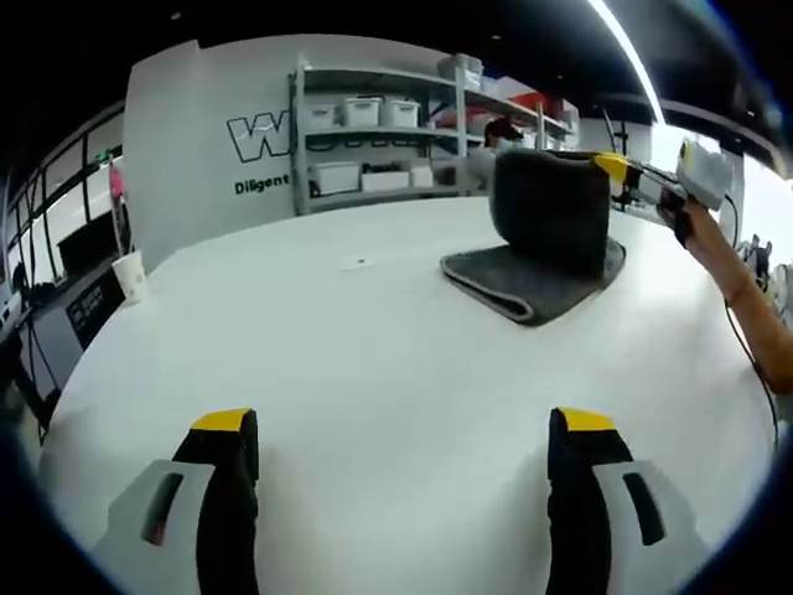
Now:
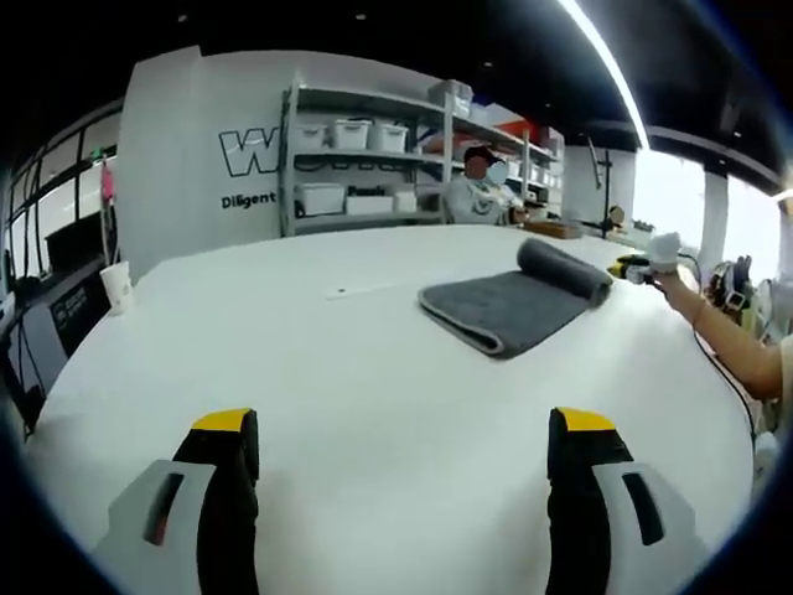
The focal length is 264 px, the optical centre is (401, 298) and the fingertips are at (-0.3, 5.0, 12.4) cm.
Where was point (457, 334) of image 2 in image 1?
[483, 300]
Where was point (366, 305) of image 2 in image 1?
[384, 276]
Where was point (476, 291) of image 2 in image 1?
[501, 258]
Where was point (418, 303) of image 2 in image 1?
[440, 270]
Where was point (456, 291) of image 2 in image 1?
[480, 259]
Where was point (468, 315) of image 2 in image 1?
[494, 282]
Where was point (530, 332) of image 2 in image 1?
[559, 299]
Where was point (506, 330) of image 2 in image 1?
[534, 296]
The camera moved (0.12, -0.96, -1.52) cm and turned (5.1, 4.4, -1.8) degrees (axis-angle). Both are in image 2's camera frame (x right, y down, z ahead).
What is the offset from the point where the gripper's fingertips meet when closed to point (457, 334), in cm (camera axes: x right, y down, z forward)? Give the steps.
Same point in image 1: (483, 300)
Lens distortion: small
With the camera's turn undone = (483, 300) rotated by (-5.1, -4.4, 1.8) degrees = (461, 326)
Parallax in y = 326 − 334 = -8 px, too small to triangulate
Depth ≈ 27.3 cm
Right of the camera = (x − centre x) × depth / focal length = (457 − 401) × 27.3 / 264 = 5.8 cm
Down from the camera = (y − centre y) × depth / focal length = (334 − 298) × 27.3 / 264 = 3.7 cm
From the fingertips = (right, down, depth) − fingertips = (5.8, 3.7, 27.3) − (-0.3, 5.0, 12.4) = (6.1, -1.3, 14.9) cm
Between the fingers? no
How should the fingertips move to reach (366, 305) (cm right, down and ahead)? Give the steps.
Same point in image 1: (384, 276)
Lens distortion: small
With the camera's turn undone = (384, 276) rotated by (-5.1, -4.4, 1.8) degrees = (364, 299)
Parallax in y = 299 − 305 = -6 px, too small to triangulate
Depth ≈ 34.2 cm
Right of the camera ≈ -4.7 cm
Down from the camera ≈ 0.9 cm
From the fingertips = (right, down, depth) − fingertips = (-4.7, 0.9, 34.2) − (-0.3, 5.0, 12.4) = (-4.4, -4.1, 21.8) cm
Between the fingers? no
